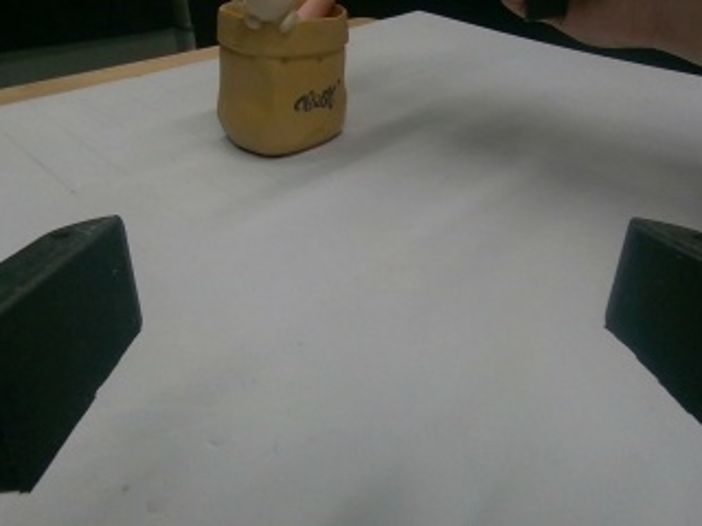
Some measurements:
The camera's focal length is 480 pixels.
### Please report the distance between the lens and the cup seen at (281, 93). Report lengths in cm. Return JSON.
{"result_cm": 27.5}

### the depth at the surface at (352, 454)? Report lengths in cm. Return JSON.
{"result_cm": 14.8}

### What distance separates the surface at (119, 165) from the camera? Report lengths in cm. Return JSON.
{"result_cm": 28.3}

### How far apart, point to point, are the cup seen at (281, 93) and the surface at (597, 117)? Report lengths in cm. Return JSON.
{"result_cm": 26.3}

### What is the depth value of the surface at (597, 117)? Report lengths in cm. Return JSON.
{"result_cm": 38.2}

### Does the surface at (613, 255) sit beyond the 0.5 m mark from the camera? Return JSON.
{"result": false}

